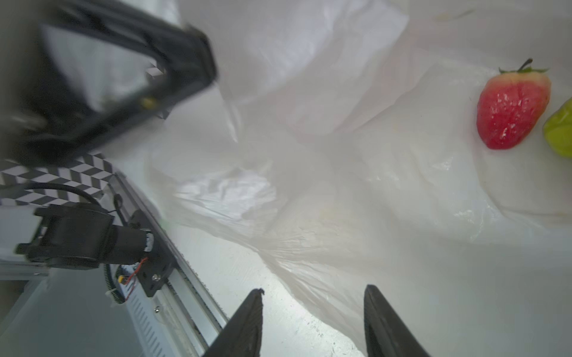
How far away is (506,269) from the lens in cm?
18.8

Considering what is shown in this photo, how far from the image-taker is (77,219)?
0.277 m

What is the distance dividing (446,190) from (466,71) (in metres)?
0.158

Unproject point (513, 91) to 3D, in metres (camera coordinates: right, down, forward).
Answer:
(0.212, -0.084, 0.197)

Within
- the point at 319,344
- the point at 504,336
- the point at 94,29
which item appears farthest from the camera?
the point at 319,344

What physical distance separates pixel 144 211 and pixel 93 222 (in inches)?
5.20

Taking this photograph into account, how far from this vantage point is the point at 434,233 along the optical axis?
21.8cm

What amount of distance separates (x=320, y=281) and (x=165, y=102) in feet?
0.789

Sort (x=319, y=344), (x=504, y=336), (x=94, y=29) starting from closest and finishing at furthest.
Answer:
(x=94, y=29)
(x=504, y=336)
(x=319, y=344)

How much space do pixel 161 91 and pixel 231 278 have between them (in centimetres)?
29.1

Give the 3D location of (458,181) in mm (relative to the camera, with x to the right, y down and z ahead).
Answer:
(179, -1, 226)

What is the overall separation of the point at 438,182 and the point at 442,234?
5.6 cm

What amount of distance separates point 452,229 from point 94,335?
1.997 feet

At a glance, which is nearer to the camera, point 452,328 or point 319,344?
point 452,328

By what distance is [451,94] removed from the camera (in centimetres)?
26.0

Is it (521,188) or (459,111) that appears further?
(459,111)

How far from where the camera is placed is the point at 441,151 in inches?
9.53

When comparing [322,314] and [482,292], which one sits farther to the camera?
[322,314]

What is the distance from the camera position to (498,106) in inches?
7.95

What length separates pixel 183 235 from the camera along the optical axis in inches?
14.59

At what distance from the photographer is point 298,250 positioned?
0.900 ft

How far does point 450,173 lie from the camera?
0.758ft

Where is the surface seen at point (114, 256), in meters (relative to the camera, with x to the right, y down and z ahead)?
(-0.295, 0.112, 0.318)
